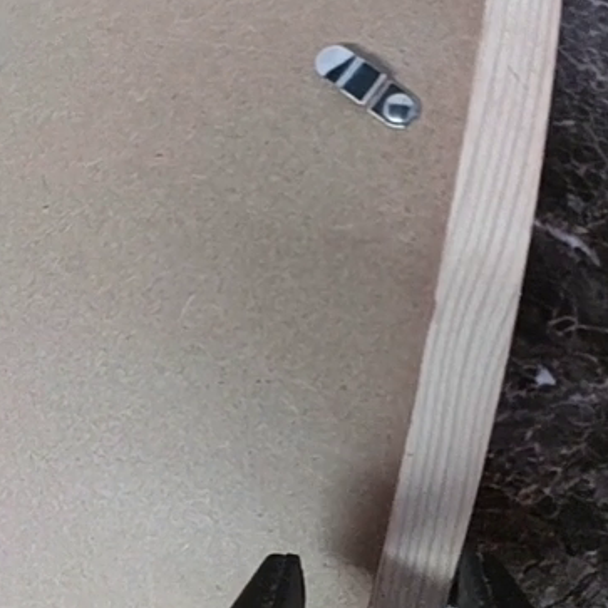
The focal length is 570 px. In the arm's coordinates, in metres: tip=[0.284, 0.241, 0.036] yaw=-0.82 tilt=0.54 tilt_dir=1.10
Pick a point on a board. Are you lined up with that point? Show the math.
Board: at (143, 304)
Going straight down, the gripper lands at: (388, 563)
Offset right in the image ≈ -0.056 m
Offset up in the image ≈ 0.050 m
Image right, in the arm's axes = (cos(yaw), sin(yaw)) = (cos(-0.82), sin(-0.82)) = (0.682, -0.731)
Image up, in the arm's axes = (-sin(yaw), cos(yaw)) = (0.731, 0.682)
Move = offset right × image right + offset up × image up = -0.056 × (0.682, -0.731) + 0.050 × (0.731, 0.682) = (-0.002, 0.075) m
Goal = tip + move = (0.284, 0.241) + (-0.002, 0.075) = (0.282, 0.316) m
Distance to move = √((-0.002)² + 0.075²) = 0.075 m
Lined up (within 0.02 m)? 0.075 ≥ 0.02, so no
